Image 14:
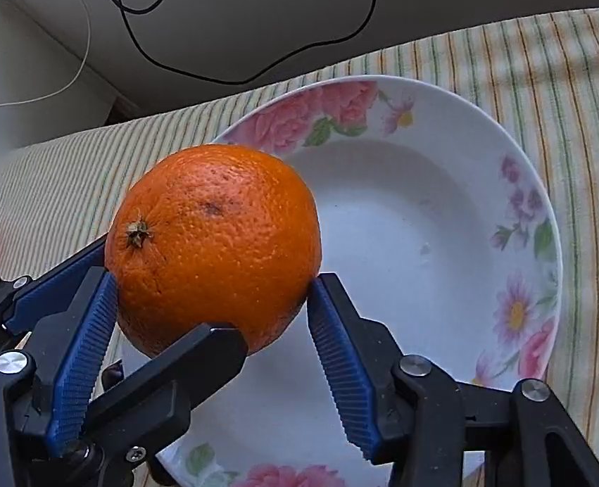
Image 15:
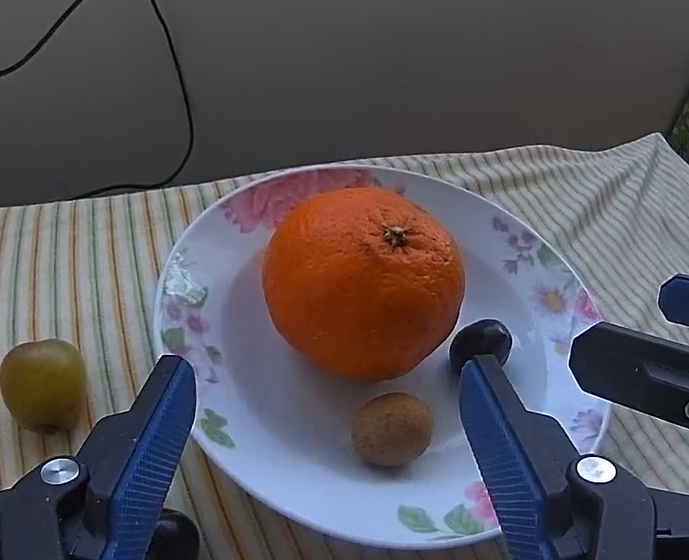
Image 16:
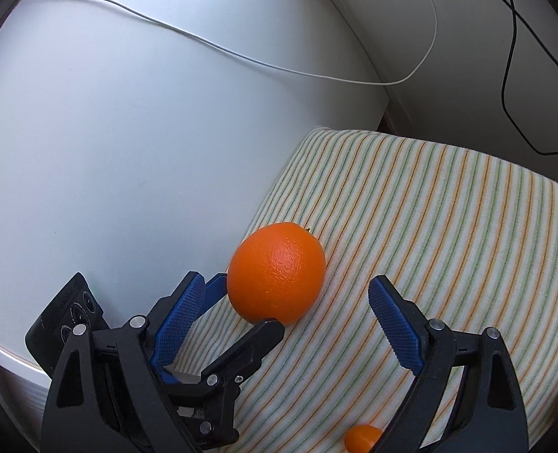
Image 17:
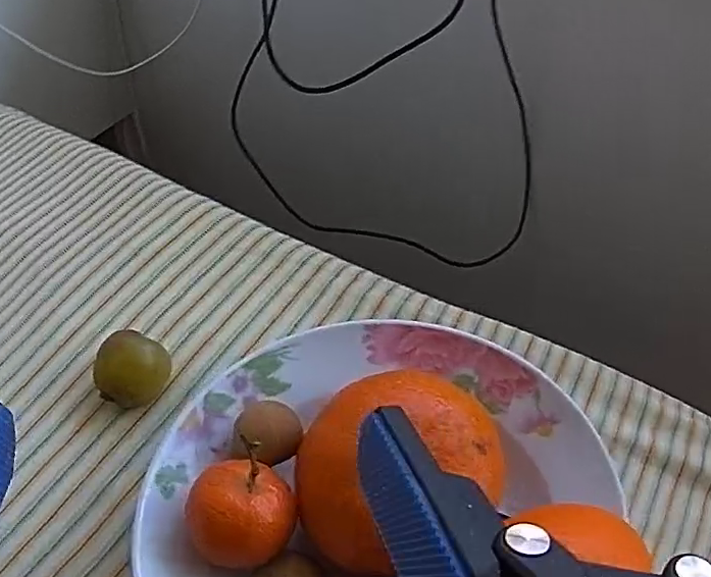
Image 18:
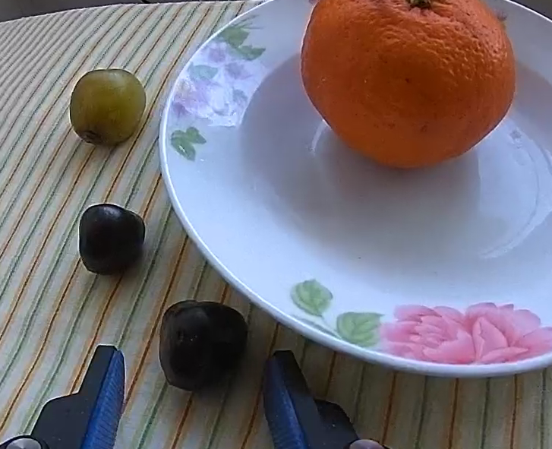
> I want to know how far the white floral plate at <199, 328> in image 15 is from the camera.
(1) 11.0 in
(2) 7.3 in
2
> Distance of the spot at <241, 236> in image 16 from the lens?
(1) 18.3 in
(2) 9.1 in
2
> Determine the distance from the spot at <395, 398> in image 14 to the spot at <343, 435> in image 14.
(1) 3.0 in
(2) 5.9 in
1
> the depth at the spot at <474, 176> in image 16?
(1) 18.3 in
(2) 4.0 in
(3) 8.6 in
2
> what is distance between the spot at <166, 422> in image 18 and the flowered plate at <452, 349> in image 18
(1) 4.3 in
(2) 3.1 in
2
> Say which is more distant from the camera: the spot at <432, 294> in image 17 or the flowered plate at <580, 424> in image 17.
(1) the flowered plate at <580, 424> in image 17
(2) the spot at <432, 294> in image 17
2
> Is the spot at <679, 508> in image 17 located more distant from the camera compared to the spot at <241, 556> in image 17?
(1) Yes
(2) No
1
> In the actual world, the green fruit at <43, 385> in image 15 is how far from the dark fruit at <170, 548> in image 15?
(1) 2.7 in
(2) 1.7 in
1
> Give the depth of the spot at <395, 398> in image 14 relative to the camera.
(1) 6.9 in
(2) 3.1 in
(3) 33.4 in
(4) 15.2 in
2
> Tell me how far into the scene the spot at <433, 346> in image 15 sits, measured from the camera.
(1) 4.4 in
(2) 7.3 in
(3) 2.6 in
2
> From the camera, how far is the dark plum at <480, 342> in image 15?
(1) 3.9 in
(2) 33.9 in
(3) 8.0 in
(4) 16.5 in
3
